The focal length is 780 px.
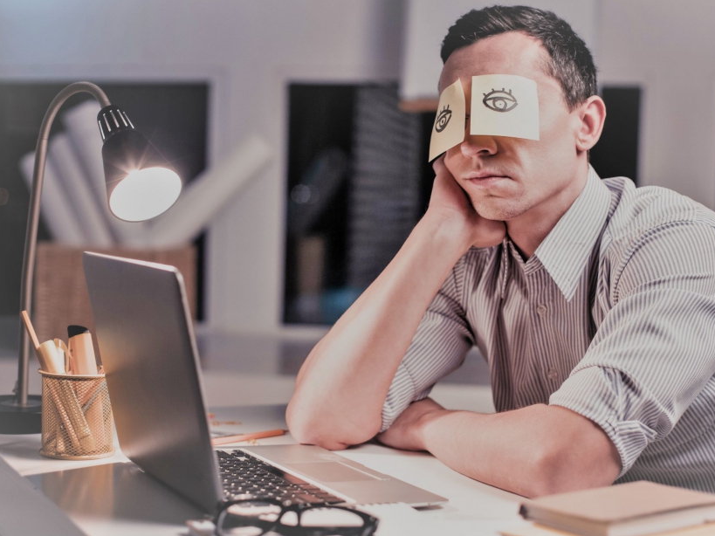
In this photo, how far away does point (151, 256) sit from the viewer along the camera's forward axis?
3237 millimetres

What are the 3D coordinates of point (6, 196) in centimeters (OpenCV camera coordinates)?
(-192, -39, 435)

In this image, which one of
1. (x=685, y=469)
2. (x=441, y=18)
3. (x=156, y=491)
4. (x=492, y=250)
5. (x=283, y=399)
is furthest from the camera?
(x=441, y=18)

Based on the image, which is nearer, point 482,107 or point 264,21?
point 482,107

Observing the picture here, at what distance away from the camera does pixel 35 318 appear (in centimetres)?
350

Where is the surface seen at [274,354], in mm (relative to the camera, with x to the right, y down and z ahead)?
(-356, 374, 3358)

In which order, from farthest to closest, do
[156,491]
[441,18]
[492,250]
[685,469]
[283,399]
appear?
[441,18], [283,399], [492,250], [685,469], [156,491]

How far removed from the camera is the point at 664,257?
0.98 metres

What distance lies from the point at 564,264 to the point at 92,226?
9.18ft

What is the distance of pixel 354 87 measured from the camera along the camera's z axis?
4.11 m

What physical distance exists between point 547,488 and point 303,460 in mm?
330

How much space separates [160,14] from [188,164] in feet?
2.64

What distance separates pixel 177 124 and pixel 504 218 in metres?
3.31

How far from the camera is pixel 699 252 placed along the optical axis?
0.97 m

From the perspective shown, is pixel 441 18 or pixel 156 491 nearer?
pixel 156 491

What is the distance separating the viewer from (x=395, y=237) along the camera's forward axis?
4133mm

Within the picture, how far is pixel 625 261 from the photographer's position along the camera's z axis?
103cm

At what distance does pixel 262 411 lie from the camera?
1.36m

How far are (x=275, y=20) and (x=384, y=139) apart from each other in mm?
846

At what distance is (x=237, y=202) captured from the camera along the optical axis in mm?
4076

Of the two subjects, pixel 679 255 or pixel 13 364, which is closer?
pixel 679 255

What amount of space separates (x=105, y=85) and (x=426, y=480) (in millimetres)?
3897

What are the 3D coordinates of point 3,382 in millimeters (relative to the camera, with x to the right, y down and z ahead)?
(-1327, 432, 2975)
